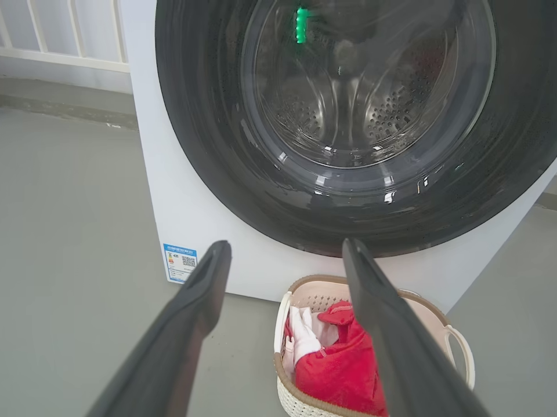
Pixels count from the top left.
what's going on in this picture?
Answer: two dark gripper fingers are held over a basket of red and white clothes, with a white washer with a round dark door behind it on a grey floor.
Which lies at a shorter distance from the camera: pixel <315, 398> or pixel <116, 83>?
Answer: Pixel <315, 398>.
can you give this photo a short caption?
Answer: a gripper reaches toward a laundry basket in front of a front-loading washing machine.
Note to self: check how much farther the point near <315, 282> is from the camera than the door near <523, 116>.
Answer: 183 millimetres.
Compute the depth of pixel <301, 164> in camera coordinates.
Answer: 463 millimetres.
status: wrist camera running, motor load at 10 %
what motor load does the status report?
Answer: 10 %
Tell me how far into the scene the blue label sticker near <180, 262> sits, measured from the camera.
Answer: 567 millimetres.
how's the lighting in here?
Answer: bright and fairly even
